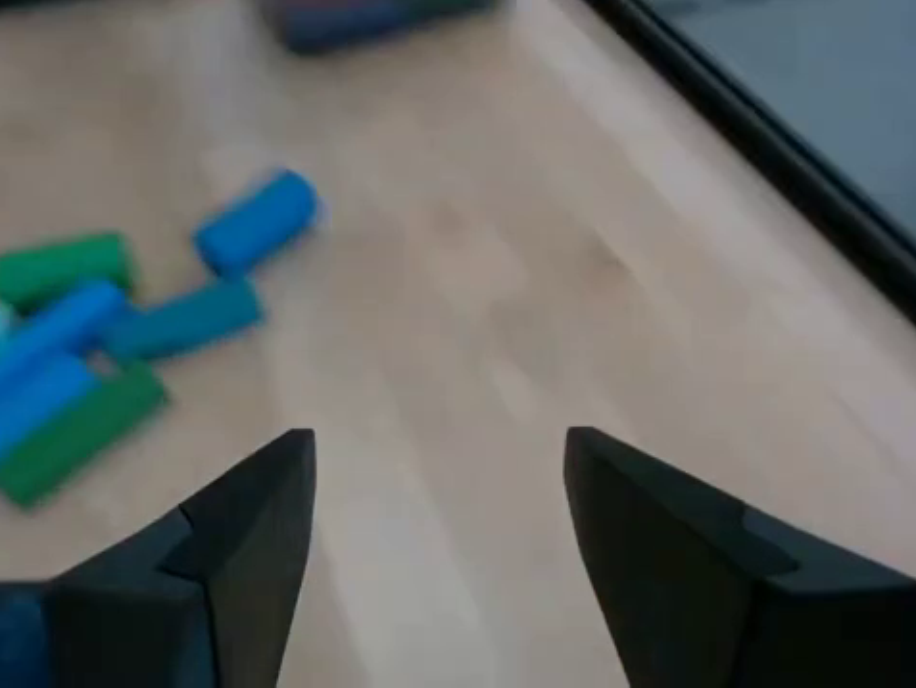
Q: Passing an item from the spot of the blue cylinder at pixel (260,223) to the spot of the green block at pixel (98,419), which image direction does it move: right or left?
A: Left.
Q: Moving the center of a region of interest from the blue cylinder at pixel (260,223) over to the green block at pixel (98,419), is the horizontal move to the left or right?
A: Left.
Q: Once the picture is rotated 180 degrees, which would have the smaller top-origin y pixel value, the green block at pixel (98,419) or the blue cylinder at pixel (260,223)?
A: The green block.
